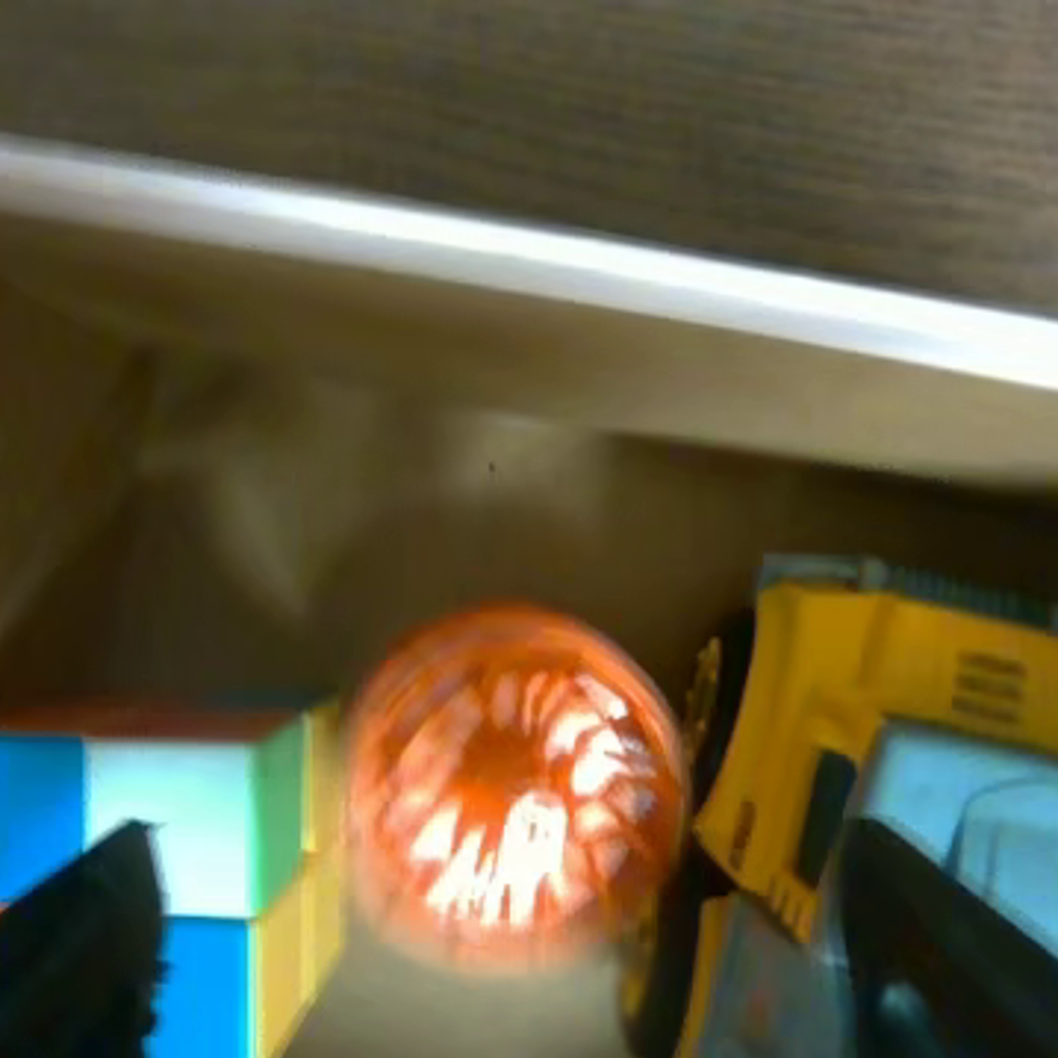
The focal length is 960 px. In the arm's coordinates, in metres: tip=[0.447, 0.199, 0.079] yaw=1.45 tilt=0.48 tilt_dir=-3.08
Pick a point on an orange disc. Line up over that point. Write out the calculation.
Orange disc: at (517, 752)
Where the gripper would land: (506, 771)
Error right in the picture ~ 0.002 m
Error up in the picture ~ 0.003 m
Picture right, in the arm's axes = (cos(yaw), sin(yaw)) = (cos(1.45), sin(1.45)) = (0.121, 0.993)
Picture up, in the arm's axes = (-sin(yaw), cos(yaw)) = (-0.993, 0.121)
Move = error right * picture right + error up * picture up = 0.002 * (0.121, 0.993) + 0.003 * (-0.993, 0.121) = (-0.003, 0.002) m
Goal = tip + move = (0.447, 0.199) + (-0.003, 0.002) = (0.444, 0.201) m
Distance to move = sqrt((-0.003)**2 + 0.002**2) = 0.004 m
Lined up to begin with (within 0.02 m)? 0.004 < 0.02, so yes
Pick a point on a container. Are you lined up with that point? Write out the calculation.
Container: at (78, 425)
Where the gripper would land: (506, 771)
Error right in the picture ~ -0.076 m
Error up in the picture ~ 0.056 m
Picture right, in the arm's axes = (cos(yaw), sin(yaw)) = (cos(1.45), sin(1.45)) = (0.121, 0.993)
Picture up, in the arm's axes = (-sin(yaw), cos(yaw)) = (-0.993, 0.121)
Move = error right * picture right + error up * picture up = -0.076 * (0.121, 0.993) + 0.056 * (-0.993, 0.121) = (-0.065, -0.069) m
Goal = tip + move = (0.447, 0.199) + (-0.065, -0.069) = (0.382, 0.130) m
Distance to move = sqrt((-0.065)**2 + (-0.069)**2) = 0.095 m
Lined up (within 0.02 m)? 0.095 >= 0.02, so no
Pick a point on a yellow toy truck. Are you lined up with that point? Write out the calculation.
Yellow toy truck: at (876, 649)
Where the gripper would land: (506, 771)
Error right in the picture ~ 0.052 m
Error up in the picture ~ 0.020 m
Picture right, in the arm's axes = (cos(yaw), sin(yaw)) = (cos(1.45), sin(1.45)) = (0.121, 0.993)
Picture up, in the arm's axes = (-sin(yaw), cos(yaw)) = (-0.993, 0.121)
Move = error right * picture right + error up * picture up = 0.052 * (0.121, 0.993) + 0.020 * (-0.993, 0.121) = (-0.014, 0.054) m
Goal = tip + move = (0.447, 0.199) + (-0.014, 0.054) = (0.433, 0.253) m
Distance to move = sqrt((-0.014)**2 + 0.054**2) = 0.056 m
Lined up (within 0.02 m)? 0.056 >= 0.02, so no
